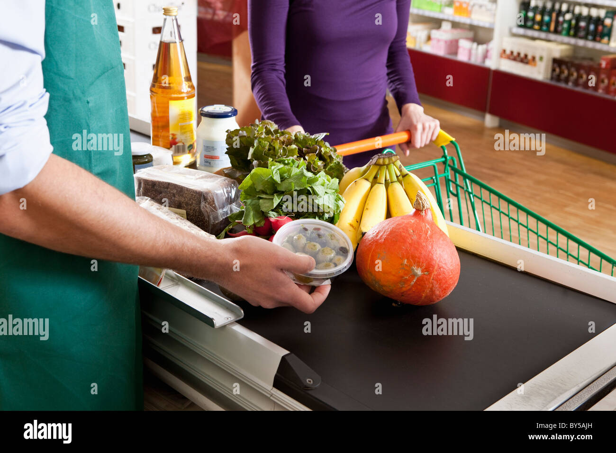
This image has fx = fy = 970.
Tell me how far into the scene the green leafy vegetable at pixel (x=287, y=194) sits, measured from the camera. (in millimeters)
Approx. 1632 millimeters.
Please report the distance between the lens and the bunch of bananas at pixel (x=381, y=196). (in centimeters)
Approx. 170.9 centimeters.
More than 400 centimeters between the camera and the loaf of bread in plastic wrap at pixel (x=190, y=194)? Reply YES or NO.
NO.
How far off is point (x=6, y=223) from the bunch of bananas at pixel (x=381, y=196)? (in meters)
Approx. 0.676 meters.
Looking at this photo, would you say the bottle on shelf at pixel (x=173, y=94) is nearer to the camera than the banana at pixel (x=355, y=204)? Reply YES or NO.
NO.
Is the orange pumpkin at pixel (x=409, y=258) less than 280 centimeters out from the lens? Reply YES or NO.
YES.
